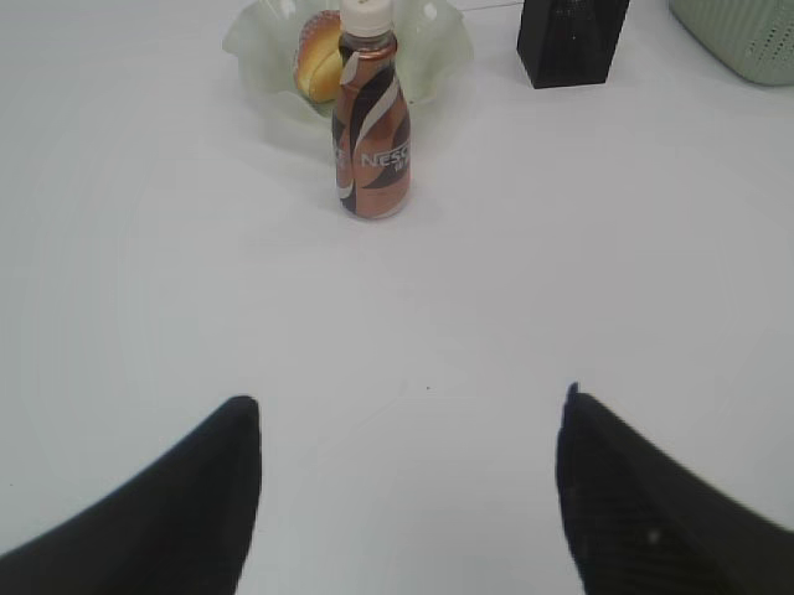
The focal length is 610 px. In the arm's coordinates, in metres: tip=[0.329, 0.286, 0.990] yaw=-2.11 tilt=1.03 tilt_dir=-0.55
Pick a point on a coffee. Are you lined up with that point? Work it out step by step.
Coffee: at (370, 118)
Where the gripper would land if lowered straight down: below the picture
Gap right in the picture ≈ -0.019 m
Gap up in the picture ≈ 0.287 m
Picture right, in the arm's axes = (cos(yaw), sin(yaw)) = (cos(-2.11), sin(-2.11)) = (-0.513, -0.858)
Picture up, in the arm's axes = (-sin(yaw), cos(yaw)) = (0.858, -0.513)
Move = gap right · picture right + gap up · picture up = -0.019 · (-0.513, -0.858) + 0.287 · (0.858, -0.513) = (0.256, -0.131) m
Goal = tip + move = (0.329, 0.286) + (0.256, -0.131) = (0.585, 0.155) m
Length of the move = √(0.256² + (-0.131)²) = 0.288 m
Lined up (within 0.02 m)? 0.288 ≥ 0.02, so no
